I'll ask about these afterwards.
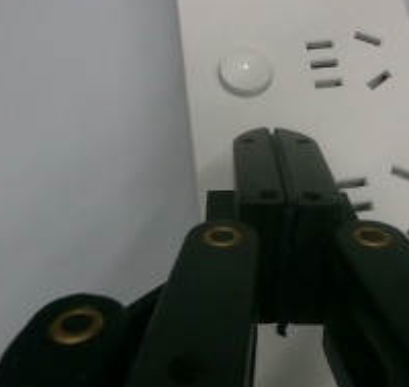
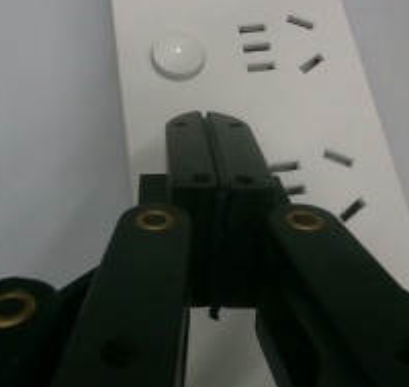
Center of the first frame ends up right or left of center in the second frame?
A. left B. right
A.
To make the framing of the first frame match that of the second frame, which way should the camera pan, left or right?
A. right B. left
A.
